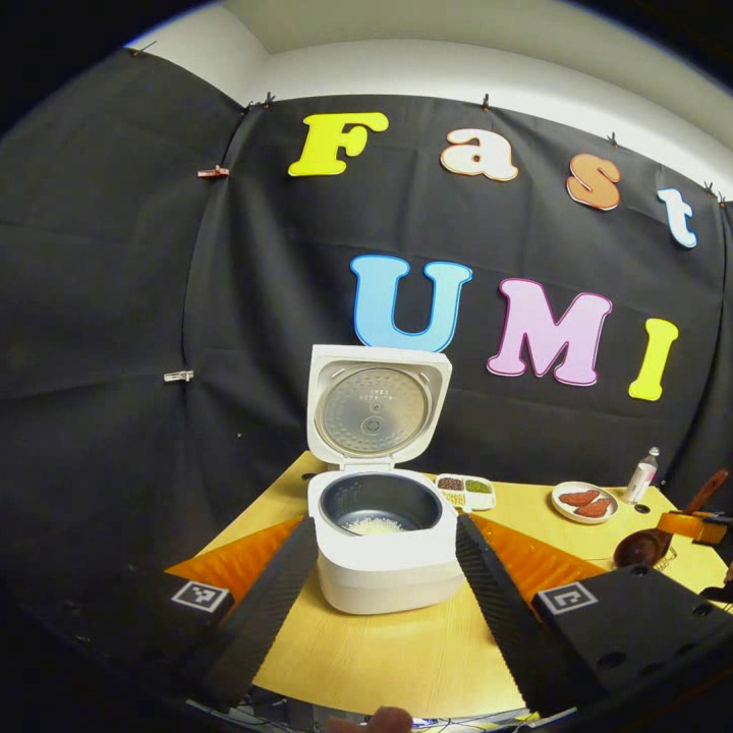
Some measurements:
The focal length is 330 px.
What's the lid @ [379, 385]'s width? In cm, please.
23.2
